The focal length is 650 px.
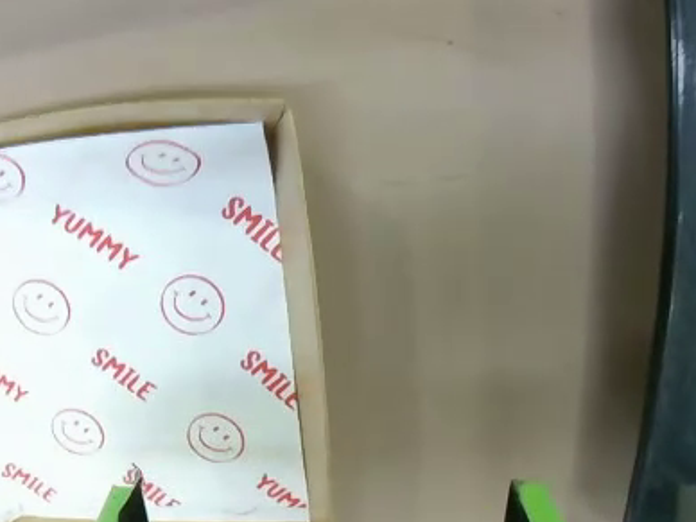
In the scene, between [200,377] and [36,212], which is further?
[200,377]

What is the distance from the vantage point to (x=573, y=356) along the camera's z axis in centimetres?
18.2

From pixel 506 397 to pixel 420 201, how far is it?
0.065 m

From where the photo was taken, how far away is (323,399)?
0.187 metres

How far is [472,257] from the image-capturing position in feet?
0.566

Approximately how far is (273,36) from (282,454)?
122 millimetres

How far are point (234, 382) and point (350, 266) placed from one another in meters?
0.049

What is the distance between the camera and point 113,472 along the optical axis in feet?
0.645

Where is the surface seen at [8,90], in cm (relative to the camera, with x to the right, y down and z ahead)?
(-9.2, -4.9, 15.8)

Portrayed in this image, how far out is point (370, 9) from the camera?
15.3cm

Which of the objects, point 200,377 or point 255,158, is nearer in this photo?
point 255,158

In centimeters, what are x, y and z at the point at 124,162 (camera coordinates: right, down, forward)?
(-5.3, -2.4, 14.9)

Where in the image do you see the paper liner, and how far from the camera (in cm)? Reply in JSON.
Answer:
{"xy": [81, 307], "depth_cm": 17.3}

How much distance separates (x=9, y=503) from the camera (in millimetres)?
192

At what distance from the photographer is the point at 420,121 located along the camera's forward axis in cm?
16.2

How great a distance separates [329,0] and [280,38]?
0.015 m

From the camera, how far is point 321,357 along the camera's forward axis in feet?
0.599
